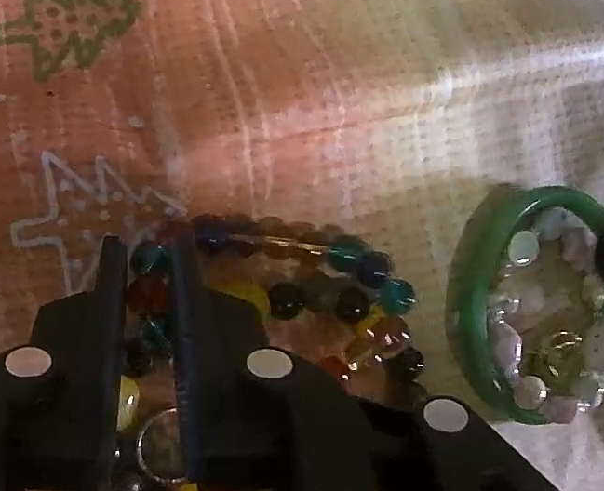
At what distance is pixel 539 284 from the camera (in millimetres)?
171

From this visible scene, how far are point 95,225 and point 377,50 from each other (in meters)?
0.090

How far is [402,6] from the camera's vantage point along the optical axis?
16.2 cm

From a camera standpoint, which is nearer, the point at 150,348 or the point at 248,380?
the point at 248,380

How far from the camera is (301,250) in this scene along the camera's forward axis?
147 mm

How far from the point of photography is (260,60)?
14.7 cm

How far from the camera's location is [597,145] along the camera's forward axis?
182 millimetres

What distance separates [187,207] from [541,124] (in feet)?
0.385

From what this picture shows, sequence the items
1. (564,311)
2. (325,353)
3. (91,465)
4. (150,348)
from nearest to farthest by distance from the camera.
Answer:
(91,465), (150,348), (325,353), (564,311)

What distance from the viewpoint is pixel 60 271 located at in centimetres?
12.8

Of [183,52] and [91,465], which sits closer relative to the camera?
[91,465]

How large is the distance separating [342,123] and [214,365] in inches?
3.29

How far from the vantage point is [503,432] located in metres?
0.163

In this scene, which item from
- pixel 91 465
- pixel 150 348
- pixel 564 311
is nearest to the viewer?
pixel 91 465

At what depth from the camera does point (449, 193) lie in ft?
0.538

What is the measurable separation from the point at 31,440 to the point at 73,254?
0.070m

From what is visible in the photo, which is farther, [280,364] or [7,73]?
[7,73]

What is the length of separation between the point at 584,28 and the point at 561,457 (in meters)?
0.145

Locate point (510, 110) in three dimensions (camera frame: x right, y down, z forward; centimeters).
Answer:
(6.7, -3.8, 16.9)

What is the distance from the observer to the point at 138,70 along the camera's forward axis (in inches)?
5.52

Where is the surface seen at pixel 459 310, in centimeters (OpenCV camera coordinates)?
(4.6, 2.0, 16.2)

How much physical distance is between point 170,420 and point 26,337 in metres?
0.040

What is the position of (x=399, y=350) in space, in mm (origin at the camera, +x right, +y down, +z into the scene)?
(27, 29, 152)
